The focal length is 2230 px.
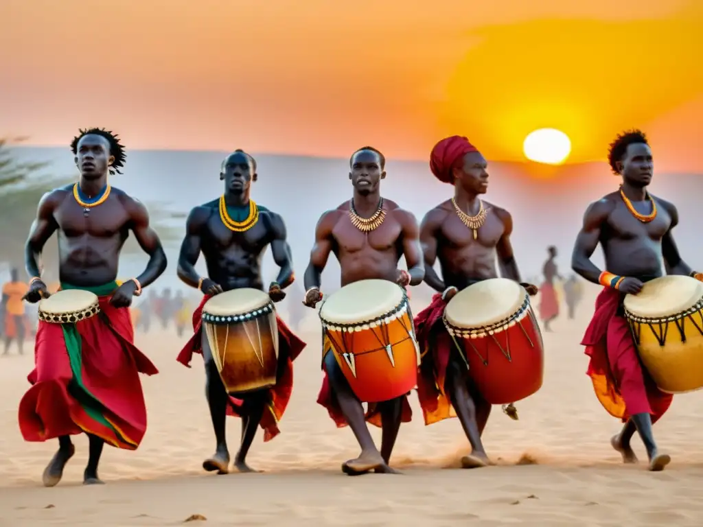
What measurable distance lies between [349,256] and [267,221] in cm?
101

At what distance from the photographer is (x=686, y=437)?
20437mm

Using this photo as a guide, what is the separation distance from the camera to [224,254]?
53.4ft

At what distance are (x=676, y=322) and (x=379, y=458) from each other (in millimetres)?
2232

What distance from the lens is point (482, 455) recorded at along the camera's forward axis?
15102mm

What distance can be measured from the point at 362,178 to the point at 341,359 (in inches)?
64.8

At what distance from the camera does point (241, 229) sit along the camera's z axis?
16.3m

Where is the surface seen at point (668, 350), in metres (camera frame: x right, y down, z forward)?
(2.13, 0.59, 14.98)

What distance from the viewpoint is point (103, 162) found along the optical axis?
1567 cm

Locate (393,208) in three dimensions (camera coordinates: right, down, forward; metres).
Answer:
(0.30, -0.39, 15.89)

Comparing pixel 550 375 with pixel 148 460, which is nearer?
pixel 148 460

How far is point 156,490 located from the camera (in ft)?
44.2

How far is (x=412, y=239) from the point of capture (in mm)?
15766

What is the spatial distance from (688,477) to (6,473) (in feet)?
18.0

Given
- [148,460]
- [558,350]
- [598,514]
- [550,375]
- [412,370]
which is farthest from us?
[558,350]

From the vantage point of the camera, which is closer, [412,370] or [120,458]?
[412,370]

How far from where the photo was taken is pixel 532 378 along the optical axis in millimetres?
15328

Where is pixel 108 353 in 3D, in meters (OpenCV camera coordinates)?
(-1.67, 0.62, 15.23)

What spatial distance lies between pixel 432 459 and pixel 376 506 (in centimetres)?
615

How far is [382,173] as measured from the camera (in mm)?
15820

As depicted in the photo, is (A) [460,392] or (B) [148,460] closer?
(A) [460,392]

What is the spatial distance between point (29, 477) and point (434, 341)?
3115 millimetres

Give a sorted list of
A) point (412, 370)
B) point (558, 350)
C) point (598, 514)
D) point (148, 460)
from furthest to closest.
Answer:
point (558, 350) > point (148, 460) > point (412, 370) > point (598, 514)
